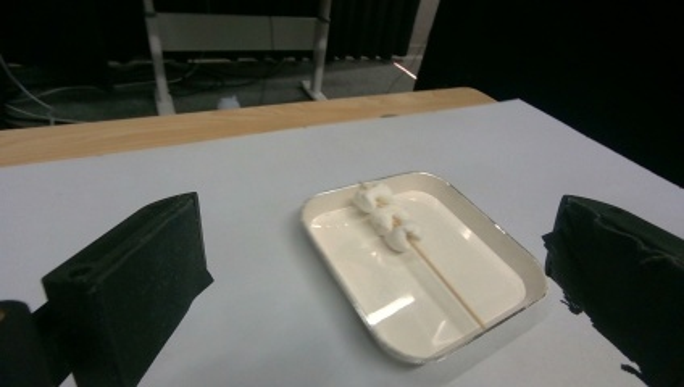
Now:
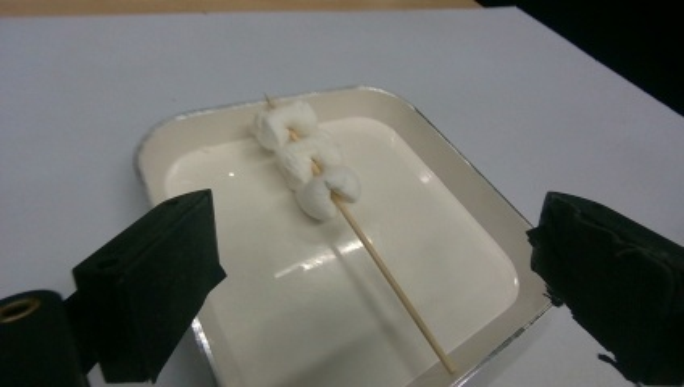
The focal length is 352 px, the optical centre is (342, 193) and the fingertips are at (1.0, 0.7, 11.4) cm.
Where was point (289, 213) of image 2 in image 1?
[380, 248]
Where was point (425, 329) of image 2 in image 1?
[468, 309]
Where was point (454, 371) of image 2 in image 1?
[486, 328]
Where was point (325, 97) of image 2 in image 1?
[394, 180]
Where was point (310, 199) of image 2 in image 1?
[394, 239]
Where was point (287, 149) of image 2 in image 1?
[378, 211]
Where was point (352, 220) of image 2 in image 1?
[420, 250]
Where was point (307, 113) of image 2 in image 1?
[386, 190]
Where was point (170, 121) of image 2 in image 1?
[313, 197]
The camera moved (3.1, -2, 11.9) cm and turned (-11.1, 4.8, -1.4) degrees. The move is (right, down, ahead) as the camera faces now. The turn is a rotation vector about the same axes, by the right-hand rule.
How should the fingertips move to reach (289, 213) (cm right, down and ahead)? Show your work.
Same point in image 1: (380, 248)
Lens distortion: small
Without the rotation = (380, 248) rotated by (11.1, -4.8, 1.4) degrees = (350, 180)
Disparity in x = 350 - 289 = 61 px
Pixels from centre = 350 - 342 = 8 px
Depth = (focal length · move right - pixels from centre · move ahead) / disparity = (352 · 3.1 - 8 · 11.9) / 61 = (1091.2 - 95.2) / 61 = 996 / 61 = 16.3 cm
Right of the camera = (x - centre x) · depth / focal length = (289 - 342) · 16.3 / 352 = -2.5 cm
Down from the camera = (y - centre y) · depth / focal length = (213 - 193) · 16.3 / 352 = 0.9 cm
Offset = (right, down, depth) - fingertips = (-2.5, 0.9, 16.3) - (1.0, 0.7, 11.4) = (-3.5, 0.2, 4.9) cm
Is that point where the fingertips would close? no
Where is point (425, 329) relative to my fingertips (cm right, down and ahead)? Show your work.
Same point in image 1: (468, 309)
Lens distortion: small
Without the rotation = (468, 309) rotated by (11.1, -4.8, 1.4) degrees = (429, 238)
Disparity in y = 238 - 329 = -91 px
Pixels from centre = 238 - 193 = 45 px
Depth = (focal length · move down - pixels from centre · move ahead) / disparity = (352 · (-2) - 45 · 11.9) / (-91) = (-704 - 535.5) / (-91) = -1239.5 / (-91) = 13.6 cm
Right of the camera = (x - centre x) · depth / focal length = (425 - 342) · 13.6 / 352 = 3.2 cm
Down from the camera = (y - centre y) · depth / focal length = (329 - 193) · 13.6 / 352 = 5.3 cm
Offset = (right, down, depth) - fingertips = (3.2, 5.3, 13.6) - (1.0, 0.7, 11.4) = (2.2, 4.6, 2.2) cm
Is that point where the fingertips would close? no
